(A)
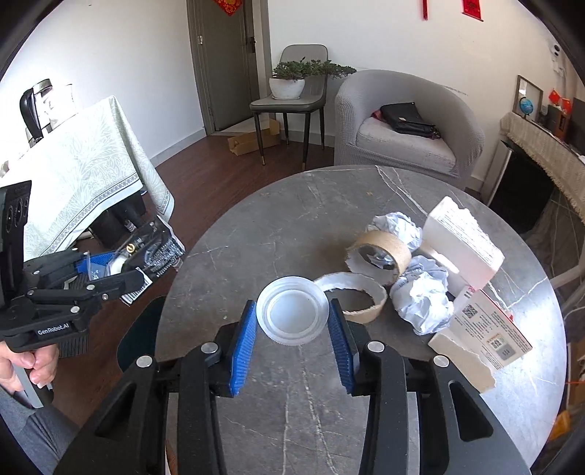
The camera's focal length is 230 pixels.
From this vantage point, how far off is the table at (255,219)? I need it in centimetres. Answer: 25.2 centimetres
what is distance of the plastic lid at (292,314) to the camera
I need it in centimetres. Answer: 12.2 centimetres
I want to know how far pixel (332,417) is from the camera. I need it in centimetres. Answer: 11.5 centimetres
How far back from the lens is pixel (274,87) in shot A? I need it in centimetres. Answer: 112.6 centimetres
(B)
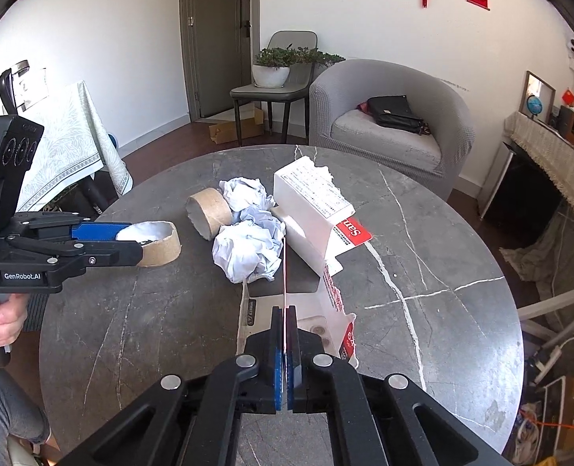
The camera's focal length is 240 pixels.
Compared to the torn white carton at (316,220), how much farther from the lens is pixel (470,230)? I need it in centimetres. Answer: 8.0 centimetres
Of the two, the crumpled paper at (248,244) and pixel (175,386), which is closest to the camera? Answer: pixel (175,386)
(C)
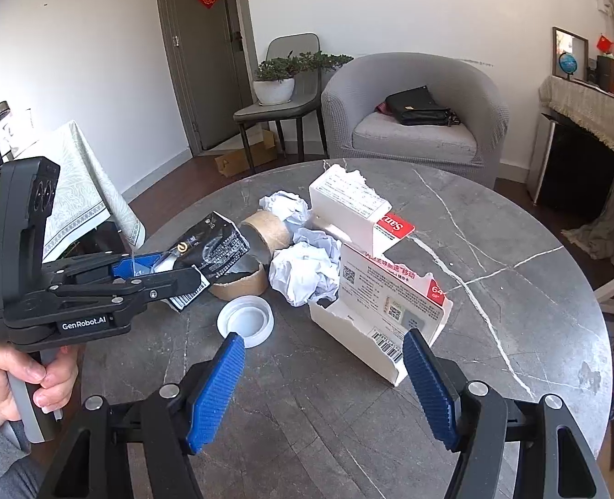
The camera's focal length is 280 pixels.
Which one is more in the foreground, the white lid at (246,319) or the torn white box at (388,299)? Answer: the torn white box
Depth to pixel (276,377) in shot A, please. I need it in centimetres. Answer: 13.8 centimetres
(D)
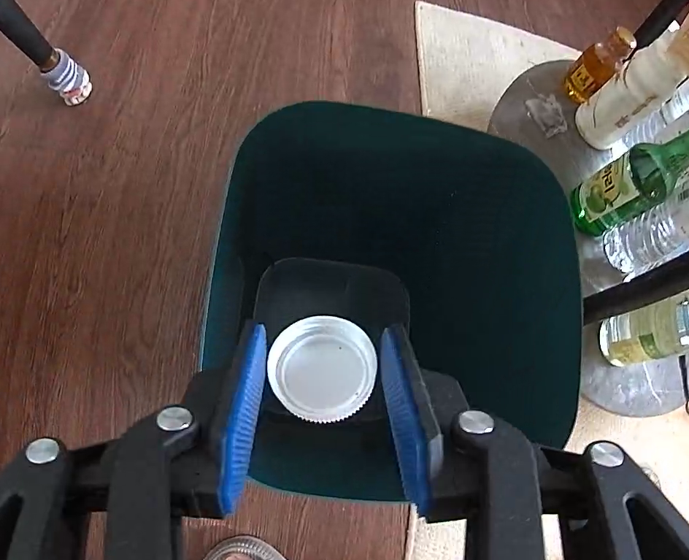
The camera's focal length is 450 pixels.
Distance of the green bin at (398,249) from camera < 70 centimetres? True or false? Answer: true
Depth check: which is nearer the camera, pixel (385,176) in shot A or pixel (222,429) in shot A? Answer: pixel (222,429) in shot A
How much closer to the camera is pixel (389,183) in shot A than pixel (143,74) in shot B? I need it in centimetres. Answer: 117.5 centimetres
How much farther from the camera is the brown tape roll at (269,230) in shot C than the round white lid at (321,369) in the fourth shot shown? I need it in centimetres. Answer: 9.4 centimetres
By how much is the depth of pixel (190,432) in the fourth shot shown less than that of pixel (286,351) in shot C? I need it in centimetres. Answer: 10.0 centimetres
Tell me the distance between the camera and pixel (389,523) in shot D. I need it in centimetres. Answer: 47.5 centimetres
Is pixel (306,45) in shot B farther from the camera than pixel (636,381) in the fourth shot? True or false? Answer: true
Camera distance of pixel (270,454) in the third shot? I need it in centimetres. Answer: 12.4 centimetres
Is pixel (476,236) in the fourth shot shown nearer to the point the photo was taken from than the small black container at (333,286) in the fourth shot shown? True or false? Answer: true
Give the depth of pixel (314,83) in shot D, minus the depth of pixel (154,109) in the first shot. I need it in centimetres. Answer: -82.7 centimetres
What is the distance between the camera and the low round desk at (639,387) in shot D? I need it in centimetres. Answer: 42.9 centimetres
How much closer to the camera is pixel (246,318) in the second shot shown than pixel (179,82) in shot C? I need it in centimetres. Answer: 172.8 centimetres
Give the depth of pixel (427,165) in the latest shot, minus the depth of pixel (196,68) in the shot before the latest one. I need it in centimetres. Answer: -164.9 centimetres
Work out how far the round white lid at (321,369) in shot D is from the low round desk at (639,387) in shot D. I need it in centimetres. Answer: 48.0 centimetres
